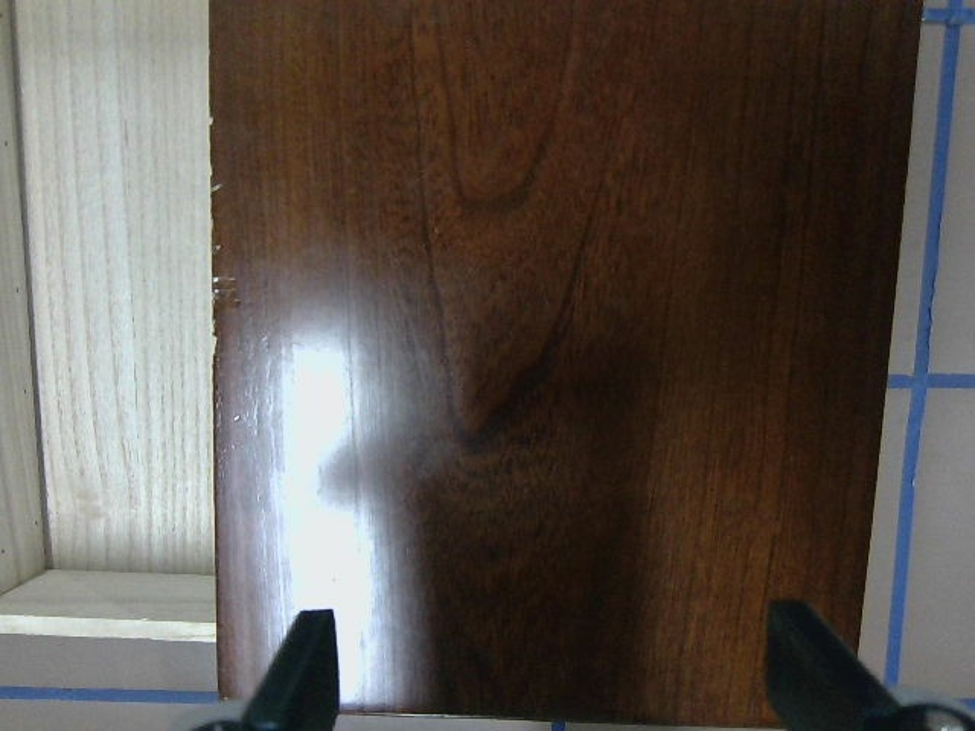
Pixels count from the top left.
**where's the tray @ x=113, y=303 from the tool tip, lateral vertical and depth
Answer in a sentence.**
For the jaws to reach the tray @ x=113, y=303, they need to travel 10.6 inches left, 2.6 inches up and 12.8 inches forward.

